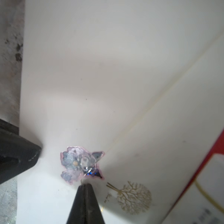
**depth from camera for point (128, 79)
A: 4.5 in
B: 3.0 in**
B

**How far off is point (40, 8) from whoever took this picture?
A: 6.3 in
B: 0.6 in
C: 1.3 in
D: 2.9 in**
D

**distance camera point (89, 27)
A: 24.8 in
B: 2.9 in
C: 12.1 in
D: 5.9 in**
B

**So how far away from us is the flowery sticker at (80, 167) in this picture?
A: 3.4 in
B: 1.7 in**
A

